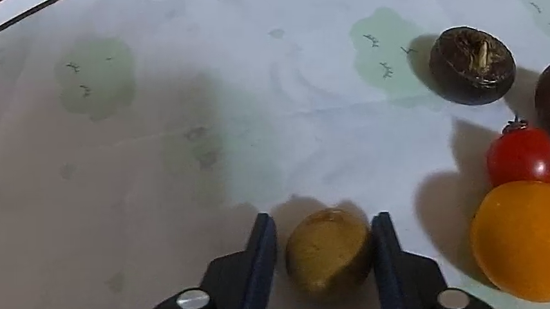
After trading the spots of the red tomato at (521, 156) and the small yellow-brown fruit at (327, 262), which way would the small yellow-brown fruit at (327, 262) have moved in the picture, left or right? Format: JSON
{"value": "right"}
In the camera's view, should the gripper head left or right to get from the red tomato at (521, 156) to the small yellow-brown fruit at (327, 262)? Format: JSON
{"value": "left"}
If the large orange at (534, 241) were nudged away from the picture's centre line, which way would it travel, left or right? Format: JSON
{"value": "right"}
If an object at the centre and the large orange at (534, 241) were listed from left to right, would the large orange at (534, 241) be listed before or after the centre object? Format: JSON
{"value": "after"}
